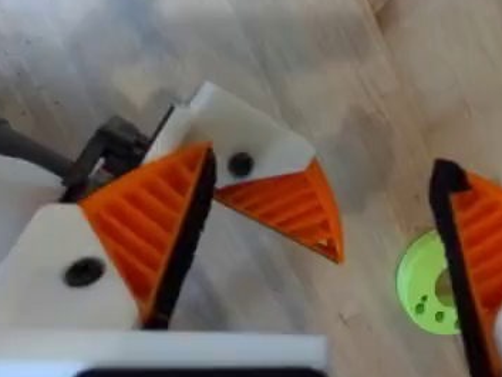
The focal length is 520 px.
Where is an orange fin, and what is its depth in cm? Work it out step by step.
Position in the image: (286, 202)
Opposite edges: (276, 231), (313, 159)
Span in the image = √((313 − 276)² + (231 − 159)²) = 81 px
Physical span ≈ 3.7 cm
Distance = focal length × physical span ÷ span in the image = 520 × 3.7 ÷ 81 = 23.8 cm
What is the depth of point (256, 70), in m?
0.373
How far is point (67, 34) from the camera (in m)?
0.346
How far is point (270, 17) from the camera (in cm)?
36.7
